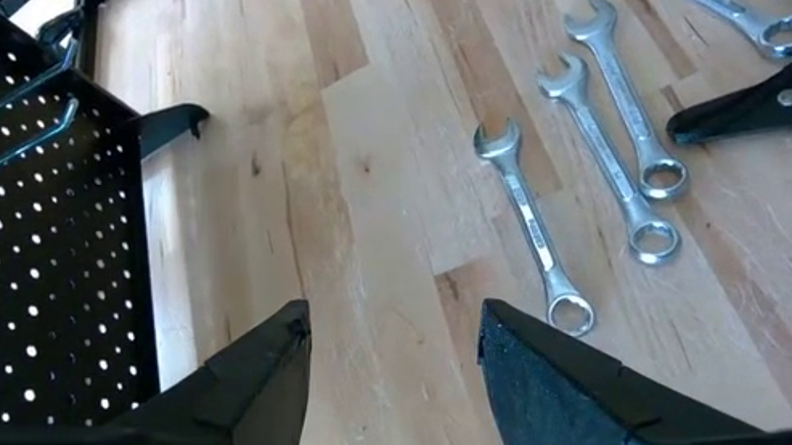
Measured left/right from the fingertips, the wrench at (497, 150) sits 3.0 in right.
Counting only the direction the gripper points, the wrench at (497, 150) is ahead of the jaw tips by 8.6 in.
